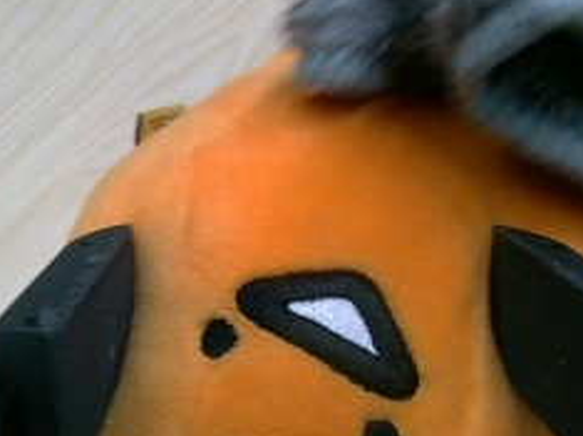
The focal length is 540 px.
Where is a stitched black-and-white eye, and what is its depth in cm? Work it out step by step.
Location: (323, 308)
Edges: (273, 278), (413, 361)
Size in pixels = sqrt((413 - 273)**2 + (361 - 278)**2) = 163 px
Actual size ~ 2.6 cm
Distance from the camera = focal length * actual size / size in pixels = 540 * 2.6 / 163 = 8.6 cm
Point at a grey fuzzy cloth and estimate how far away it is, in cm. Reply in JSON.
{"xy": [524, 21], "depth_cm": 8.3}
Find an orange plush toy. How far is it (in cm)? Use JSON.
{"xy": [316, 405], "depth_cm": 8.5}
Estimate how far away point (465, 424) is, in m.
0.084
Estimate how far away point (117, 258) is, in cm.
8.5
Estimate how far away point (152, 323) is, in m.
0.091
